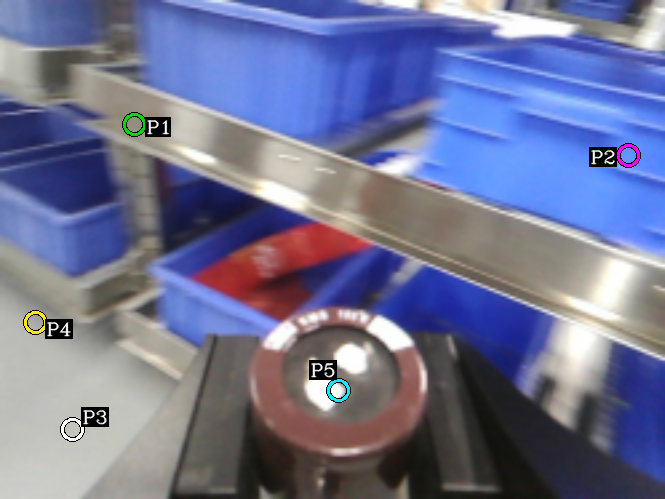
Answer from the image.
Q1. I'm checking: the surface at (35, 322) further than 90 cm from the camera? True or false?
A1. true

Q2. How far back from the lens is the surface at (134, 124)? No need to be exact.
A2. 90 cm

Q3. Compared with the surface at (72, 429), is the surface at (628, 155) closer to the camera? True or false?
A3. true

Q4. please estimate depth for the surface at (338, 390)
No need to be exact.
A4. 8 cm

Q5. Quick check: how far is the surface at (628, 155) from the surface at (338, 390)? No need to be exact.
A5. 55 cm

